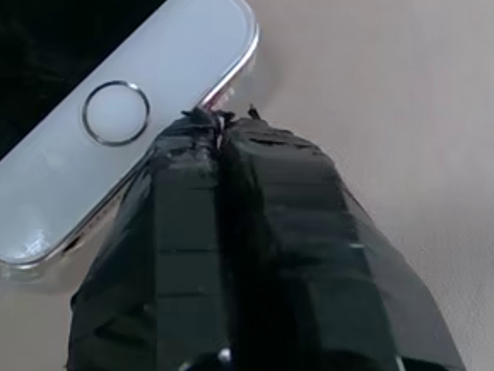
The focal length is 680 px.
Measured from the camera, the round home button is 10.7 cm away.
The round home button is roughly 1.0 cm across.
